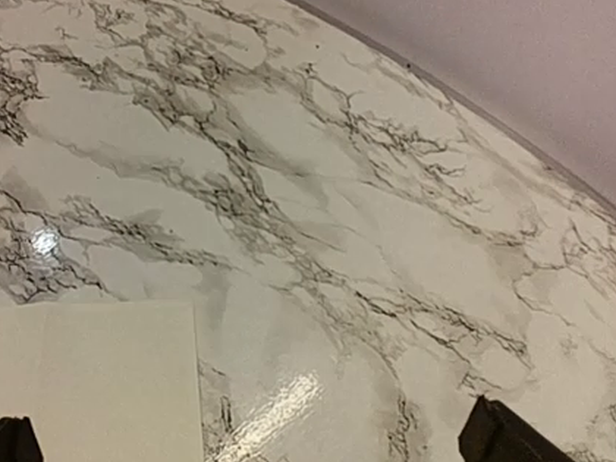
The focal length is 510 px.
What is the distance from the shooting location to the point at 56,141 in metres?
0.360

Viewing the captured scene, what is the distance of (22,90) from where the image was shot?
15.21 inches

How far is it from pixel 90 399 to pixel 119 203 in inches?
5.55

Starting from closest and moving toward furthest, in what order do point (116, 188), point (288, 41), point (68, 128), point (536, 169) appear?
point (116, 188) → point (68, 128) → point (536, 169) → point (288, 41)

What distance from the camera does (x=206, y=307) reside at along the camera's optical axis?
305mm

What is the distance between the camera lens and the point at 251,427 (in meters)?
0.268

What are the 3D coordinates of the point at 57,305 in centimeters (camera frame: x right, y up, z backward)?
(-15.4, -4.9, -28.6)

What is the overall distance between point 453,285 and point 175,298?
18.6 cm

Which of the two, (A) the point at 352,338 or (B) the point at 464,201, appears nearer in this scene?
(A) the point at 352,338

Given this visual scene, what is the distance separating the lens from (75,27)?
445 millimetres

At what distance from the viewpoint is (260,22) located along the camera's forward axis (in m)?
0.482

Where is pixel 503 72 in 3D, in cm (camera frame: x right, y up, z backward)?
(18.5, 14.2, -43.2)

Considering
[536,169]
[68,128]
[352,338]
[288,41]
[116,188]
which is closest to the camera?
[352,338]

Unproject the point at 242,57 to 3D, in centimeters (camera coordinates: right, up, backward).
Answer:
(-5.8, 15.9, -44.5)

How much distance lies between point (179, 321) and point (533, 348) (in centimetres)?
23.5

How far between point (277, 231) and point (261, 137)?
8.9 cm

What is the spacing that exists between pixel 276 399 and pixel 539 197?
273 millimetres

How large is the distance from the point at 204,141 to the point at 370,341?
0.639ft

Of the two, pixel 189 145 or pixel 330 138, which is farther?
pixel 330 138

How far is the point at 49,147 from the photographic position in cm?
35.5

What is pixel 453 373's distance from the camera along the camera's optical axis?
0.997 ft

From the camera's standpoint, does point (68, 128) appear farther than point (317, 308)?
Yes

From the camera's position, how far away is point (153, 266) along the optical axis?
0.314m
